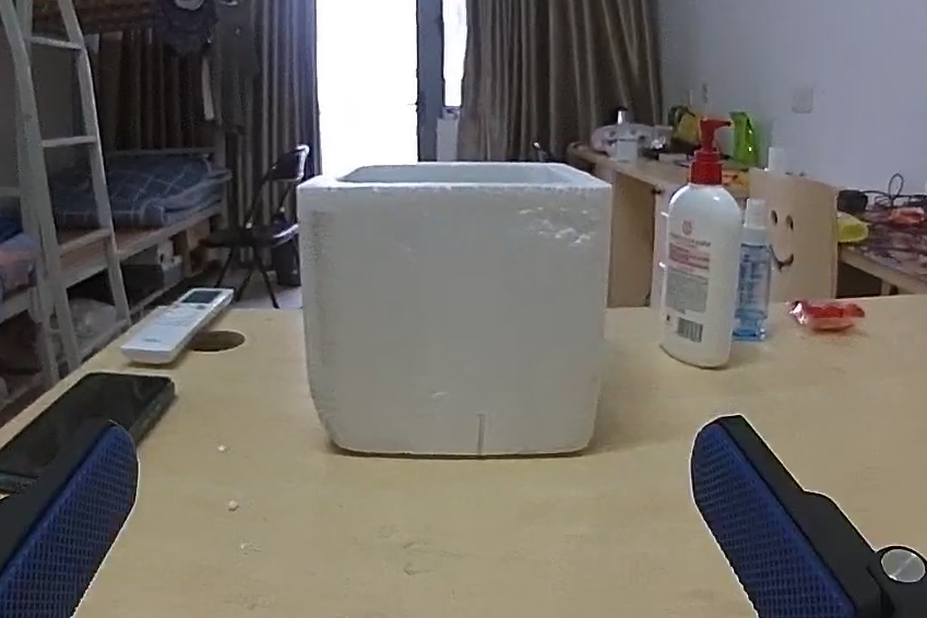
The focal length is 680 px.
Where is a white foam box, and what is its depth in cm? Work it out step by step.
Pixel: (458, 307)
Endpoints: (301, 309), (605, 309)
Size in the image = 605 - 301 = 304 px
Physical size ~ 16.9 cm
Distance from the camera = focal length * physical size / size in the image = 680 * 16.9 / 304 = 37.8 cm
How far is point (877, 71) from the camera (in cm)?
153.3
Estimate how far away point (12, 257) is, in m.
1.65
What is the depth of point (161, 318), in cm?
57.7
